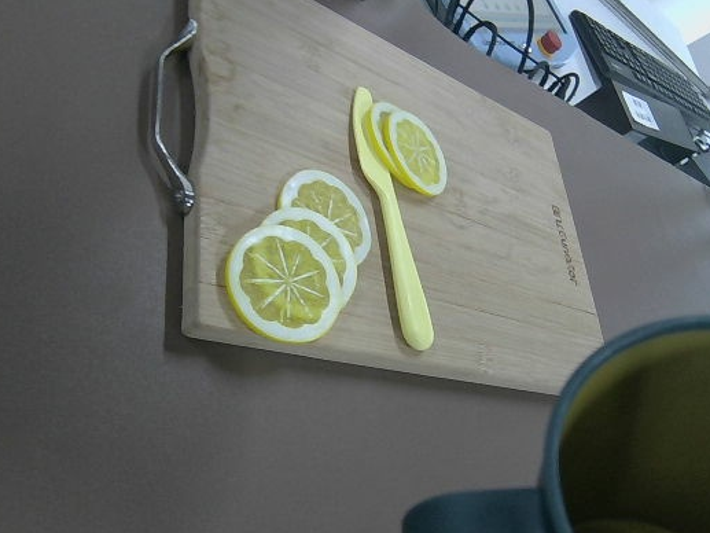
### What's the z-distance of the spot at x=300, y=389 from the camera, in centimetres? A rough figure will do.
The camera is 31 cm from the spot at x=300, y=389.

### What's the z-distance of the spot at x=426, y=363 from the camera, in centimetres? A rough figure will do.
The camera is 35 cm from the spot at x=426, y=363.

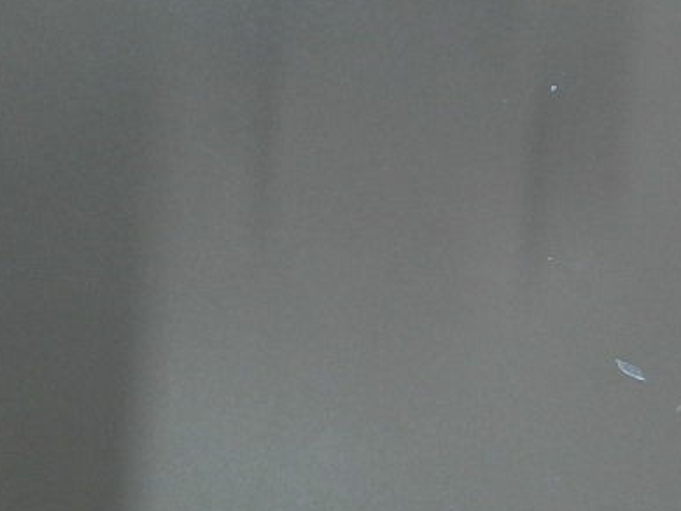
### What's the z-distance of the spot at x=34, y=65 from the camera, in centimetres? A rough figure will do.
The camera is 29 cm from the spot at x=34, y=65.

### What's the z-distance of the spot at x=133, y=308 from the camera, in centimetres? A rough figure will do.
The camera is 30 cm from the spot at x=133, y=308.

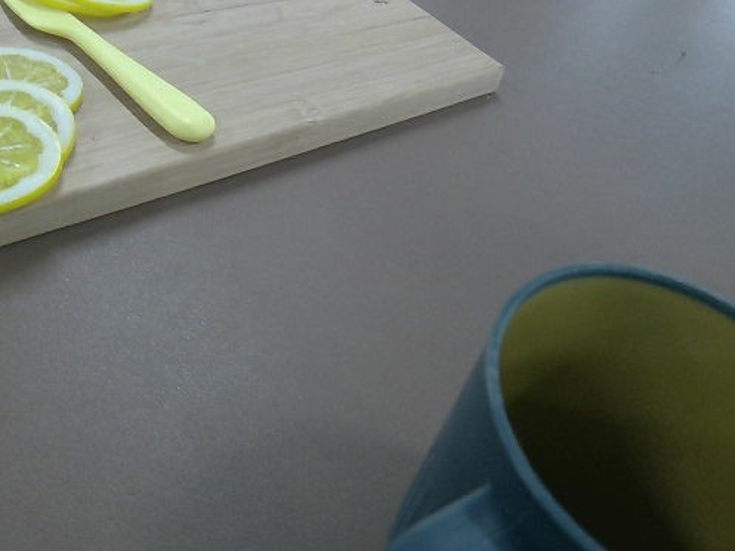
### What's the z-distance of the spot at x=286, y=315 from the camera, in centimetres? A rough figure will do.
The camera is 26 cm from the spot at x=286, y=315.

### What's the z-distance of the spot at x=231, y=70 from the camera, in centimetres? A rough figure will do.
The camera is 34 cm from the spot at x=231, y=70.

